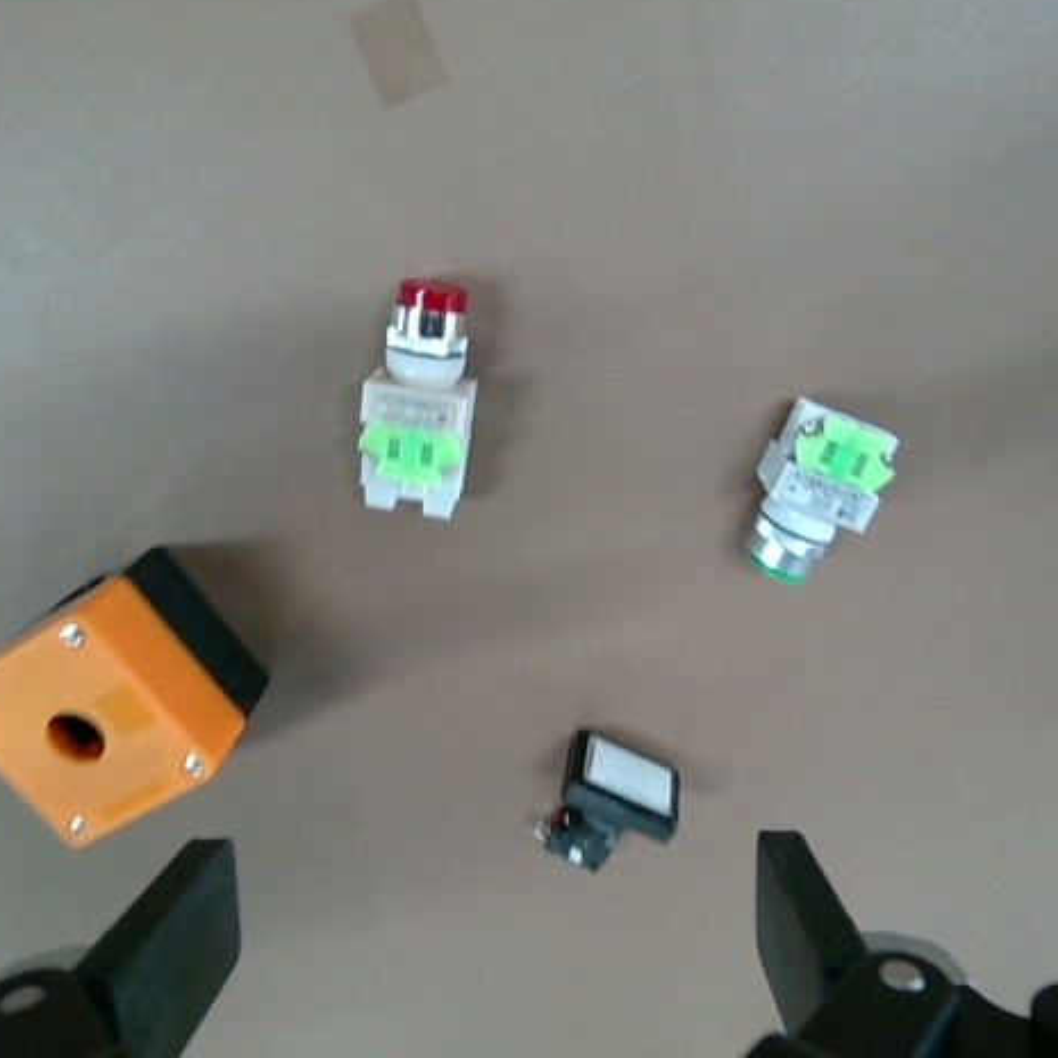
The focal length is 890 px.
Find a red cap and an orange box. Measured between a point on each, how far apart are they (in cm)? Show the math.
Red cap: at (447, 296), depth ~ 29.7 cm
Orange box: at (112, 711), depth ~ 31.3 cm
Offset across the image ~ 18.8 cm
Depth offset = 31.3 - 29.7 = 1.6 cm
Straight-line distance = sqrt(offset across the image**2 + depth offset**2) = sqrt(18.8**2 + 1.6**2) = 18.9 cm
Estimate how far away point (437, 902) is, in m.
0.425
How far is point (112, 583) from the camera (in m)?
0.324
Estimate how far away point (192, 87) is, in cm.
29.4
